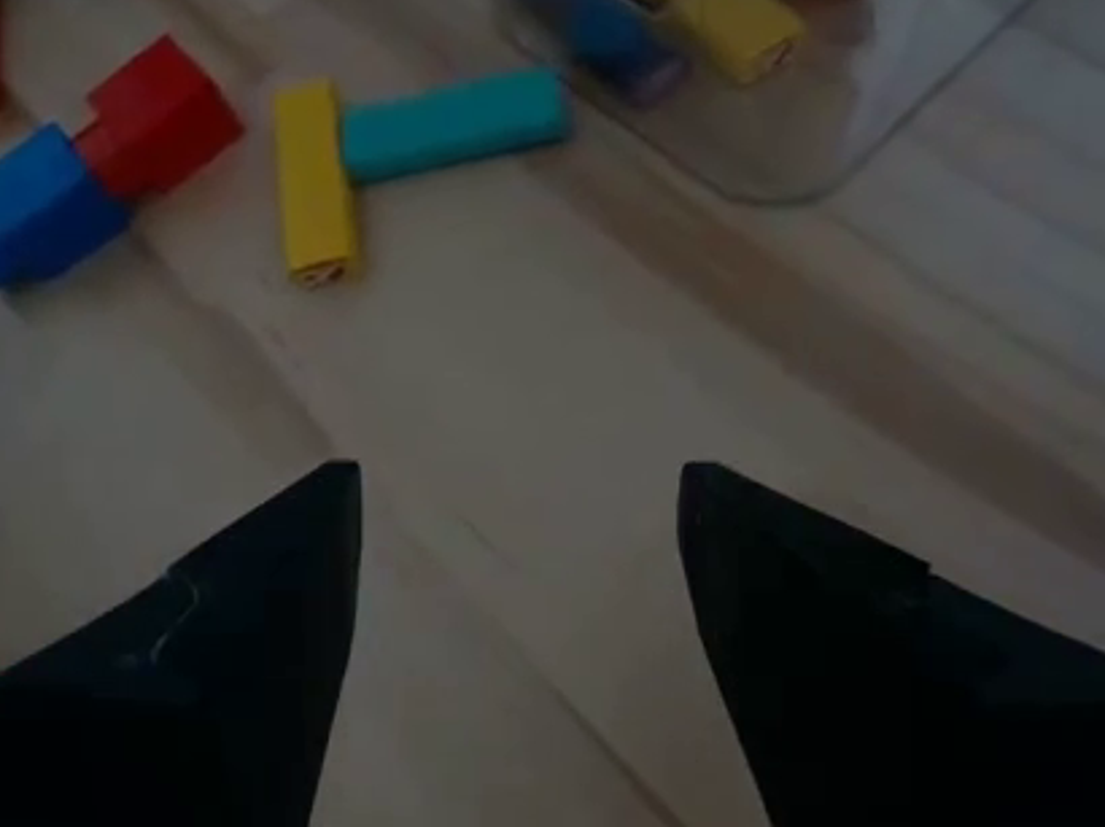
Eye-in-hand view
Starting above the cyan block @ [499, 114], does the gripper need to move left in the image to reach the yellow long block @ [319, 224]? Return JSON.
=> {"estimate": "yes"}
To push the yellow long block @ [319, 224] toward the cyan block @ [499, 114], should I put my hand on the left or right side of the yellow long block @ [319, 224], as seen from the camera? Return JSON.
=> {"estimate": "left"}
